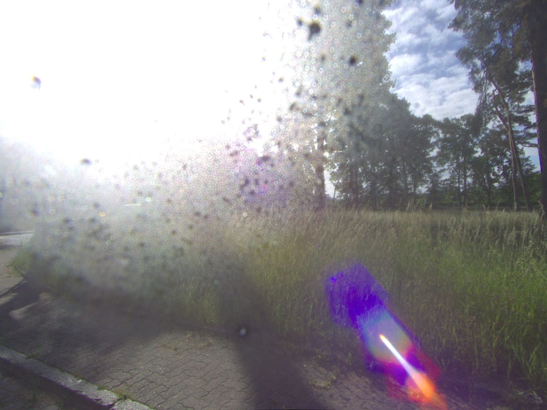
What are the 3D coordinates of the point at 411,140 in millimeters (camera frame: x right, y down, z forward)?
(18769, -8453, 44604)

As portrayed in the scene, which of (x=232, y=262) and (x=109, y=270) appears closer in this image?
(x=232, y=262)

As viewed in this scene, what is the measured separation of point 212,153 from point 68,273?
73.6 feet

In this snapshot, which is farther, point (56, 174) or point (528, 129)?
point (56, 174)

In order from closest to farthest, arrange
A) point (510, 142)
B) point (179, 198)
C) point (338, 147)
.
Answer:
point (179, 198) < point (338, 147) < point (510, 142)

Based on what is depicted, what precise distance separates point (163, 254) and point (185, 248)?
411 millimetres

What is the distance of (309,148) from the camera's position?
65.6ft

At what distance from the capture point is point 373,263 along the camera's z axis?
4223 mm

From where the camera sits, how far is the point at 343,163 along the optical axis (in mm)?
20739

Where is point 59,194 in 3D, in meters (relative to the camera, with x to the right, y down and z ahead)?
(-35.06, -1.67, 57.34)

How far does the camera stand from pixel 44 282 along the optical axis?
664cm

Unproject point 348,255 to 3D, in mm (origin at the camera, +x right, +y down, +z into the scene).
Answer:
(927, 595, 4090)

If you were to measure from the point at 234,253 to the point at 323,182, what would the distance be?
15.6 m

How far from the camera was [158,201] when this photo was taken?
178ft

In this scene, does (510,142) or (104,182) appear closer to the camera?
(510,142)

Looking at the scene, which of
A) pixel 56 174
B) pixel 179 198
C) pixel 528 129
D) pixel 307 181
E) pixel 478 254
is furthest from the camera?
pixel 56 174

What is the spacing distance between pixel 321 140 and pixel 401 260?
16.3m

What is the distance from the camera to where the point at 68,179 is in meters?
55.8

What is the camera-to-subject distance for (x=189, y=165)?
23431mm

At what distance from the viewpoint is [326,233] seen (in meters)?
4.40

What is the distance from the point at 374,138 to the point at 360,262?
16078 mm

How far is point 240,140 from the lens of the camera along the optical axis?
1976 centimetres

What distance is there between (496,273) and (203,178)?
24.5m
